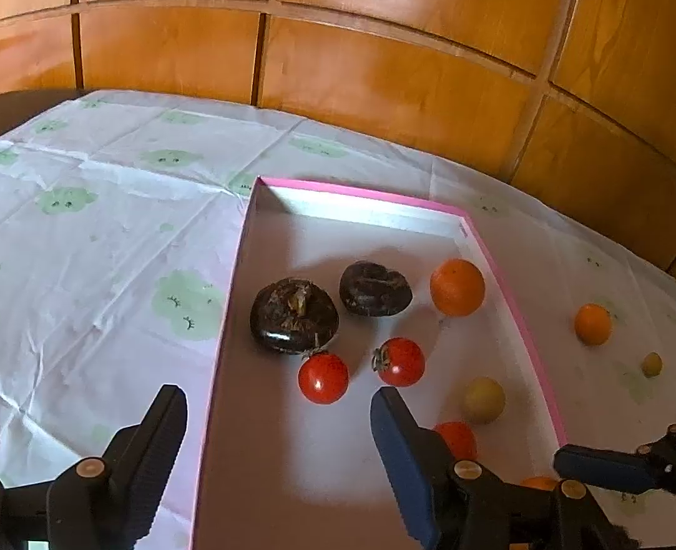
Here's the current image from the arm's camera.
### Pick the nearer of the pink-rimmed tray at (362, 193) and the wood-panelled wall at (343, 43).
pink-rimmed tray

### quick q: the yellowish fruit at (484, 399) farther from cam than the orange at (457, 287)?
no

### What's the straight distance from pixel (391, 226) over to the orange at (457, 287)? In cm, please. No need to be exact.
10

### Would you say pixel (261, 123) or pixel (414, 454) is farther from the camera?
pixel (261, 123)

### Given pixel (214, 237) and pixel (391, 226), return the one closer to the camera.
pixel (214, 237)

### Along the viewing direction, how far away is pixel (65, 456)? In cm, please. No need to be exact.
13

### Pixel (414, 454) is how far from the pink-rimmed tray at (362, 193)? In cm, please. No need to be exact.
25

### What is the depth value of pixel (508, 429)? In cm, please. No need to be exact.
20

